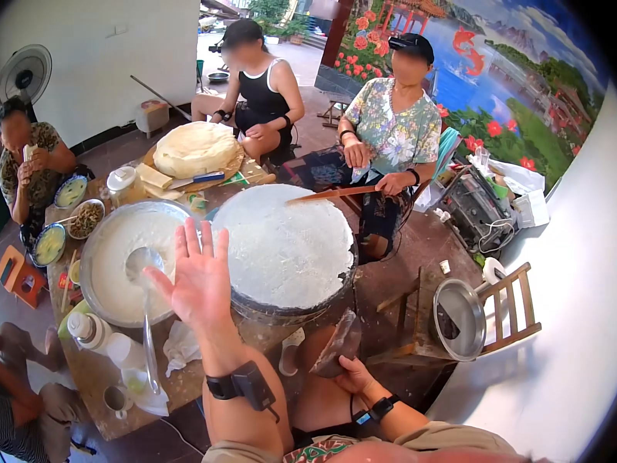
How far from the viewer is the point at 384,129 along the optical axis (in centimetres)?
84.7

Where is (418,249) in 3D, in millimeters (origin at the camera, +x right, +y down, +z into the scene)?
(763, 119, 1514)

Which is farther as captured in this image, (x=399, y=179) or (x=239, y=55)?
(x=239, y=55)

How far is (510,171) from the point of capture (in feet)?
4.546

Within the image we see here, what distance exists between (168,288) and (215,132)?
0.857 m

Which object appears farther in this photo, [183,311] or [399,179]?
[399,179]

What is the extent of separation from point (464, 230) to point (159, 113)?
2654 mm

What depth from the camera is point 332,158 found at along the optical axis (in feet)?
3.285

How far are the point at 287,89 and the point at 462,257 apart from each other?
1.666m

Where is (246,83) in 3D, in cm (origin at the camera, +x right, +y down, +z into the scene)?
(-31.1, -79.6, 106.3)

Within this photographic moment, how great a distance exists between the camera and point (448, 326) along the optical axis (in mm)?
683

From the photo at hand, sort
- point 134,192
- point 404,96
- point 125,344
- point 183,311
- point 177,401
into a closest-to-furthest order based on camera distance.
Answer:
1. point 183,311
2. point 125,344
3. point 177,401
4. point 134,192
5. point 404,96

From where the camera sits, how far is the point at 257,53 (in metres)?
0.843

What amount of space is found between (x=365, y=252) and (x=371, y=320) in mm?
457

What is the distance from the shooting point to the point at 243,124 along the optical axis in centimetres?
130.8

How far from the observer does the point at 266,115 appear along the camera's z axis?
3.945ft

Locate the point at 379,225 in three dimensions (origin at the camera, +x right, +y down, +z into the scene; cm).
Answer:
(28.0, -2.6, 91.1)

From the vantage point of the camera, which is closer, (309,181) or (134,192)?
(134,192)

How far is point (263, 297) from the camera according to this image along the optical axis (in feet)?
1.547

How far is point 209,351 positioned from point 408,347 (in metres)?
0.718

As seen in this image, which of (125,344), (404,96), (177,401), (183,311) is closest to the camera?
(183,311)

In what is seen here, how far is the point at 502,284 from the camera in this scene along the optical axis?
0.693 meters

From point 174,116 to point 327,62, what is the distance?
205.3 centimetres
